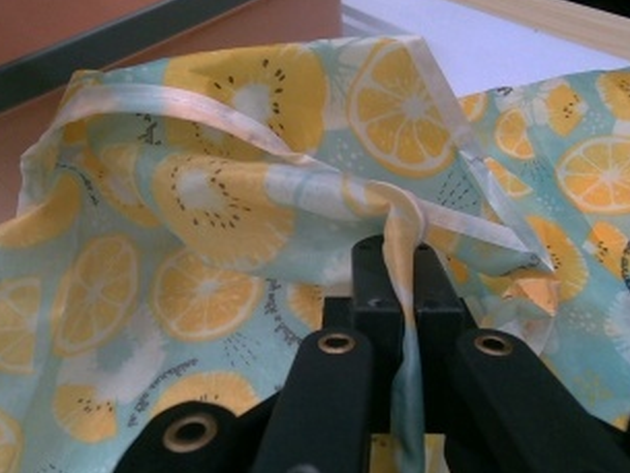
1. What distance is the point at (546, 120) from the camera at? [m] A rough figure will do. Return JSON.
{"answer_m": 0.19}
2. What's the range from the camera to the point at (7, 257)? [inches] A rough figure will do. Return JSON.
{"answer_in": 6}
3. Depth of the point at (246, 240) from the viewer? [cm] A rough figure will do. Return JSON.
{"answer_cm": 14}
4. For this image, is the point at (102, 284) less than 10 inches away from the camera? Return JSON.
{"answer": true}
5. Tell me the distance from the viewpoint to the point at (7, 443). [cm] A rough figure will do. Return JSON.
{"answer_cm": 15}
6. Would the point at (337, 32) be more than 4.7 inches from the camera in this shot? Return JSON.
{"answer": true}
